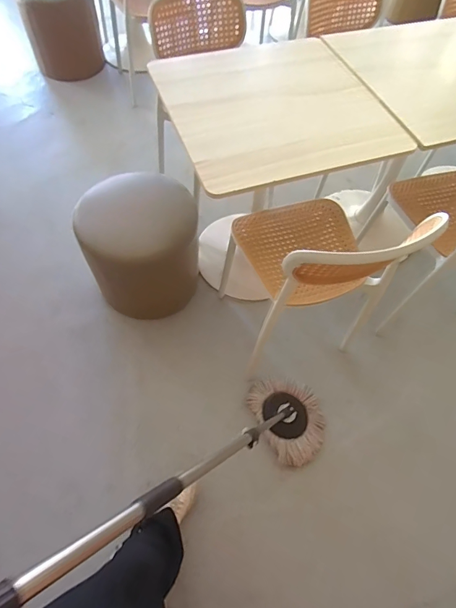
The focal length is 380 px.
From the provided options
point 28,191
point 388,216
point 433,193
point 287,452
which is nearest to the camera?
point 287,452

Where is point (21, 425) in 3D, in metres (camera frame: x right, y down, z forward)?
(-0.749, 0.440, 1.367)

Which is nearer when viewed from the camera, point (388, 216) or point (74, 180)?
point (388, 216)

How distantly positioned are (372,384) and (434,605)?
0.666m

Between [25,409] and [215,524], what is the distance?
0.799m

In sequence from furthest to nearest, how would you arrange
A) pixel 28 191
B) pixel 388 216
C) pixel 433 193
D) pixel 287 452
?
pixel 28 191 > pixel 388 216 > pixel 433 193 > pixel 287 452

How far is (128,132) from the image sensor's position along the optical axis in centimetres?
231.4

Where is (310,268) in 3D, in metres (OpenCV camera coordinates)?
(0.193, -0.084, 0.901)

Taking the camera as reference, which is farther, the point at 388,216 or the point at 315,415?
the point at 388,216

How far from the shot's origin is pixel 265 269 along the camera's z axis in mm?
1178

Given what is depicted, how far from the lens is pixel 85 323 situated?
1563 mm

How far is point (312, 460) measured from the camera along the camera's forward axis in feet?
4.347

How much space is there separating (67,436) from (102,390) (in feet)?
0.648

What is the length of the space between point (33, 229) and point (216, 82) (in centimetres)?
116.2

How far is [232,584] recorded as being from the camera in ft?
3.683

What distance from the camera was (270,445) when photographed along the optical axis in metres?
1.296

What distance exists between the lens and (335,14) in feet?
5.021

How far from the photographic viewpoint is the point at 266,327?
1.137 metres

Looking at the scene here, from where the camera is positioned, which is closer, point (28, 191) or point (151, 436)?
point (151, 436)

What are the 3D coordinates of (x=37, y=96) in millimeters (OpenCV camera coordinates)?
(-1186, -1289, 2361)

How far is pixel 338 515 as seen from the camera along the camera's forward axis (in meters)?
1.264

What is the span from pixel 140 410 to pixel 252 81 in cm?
118.5

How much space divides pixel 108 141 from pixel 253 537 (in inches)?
85.13
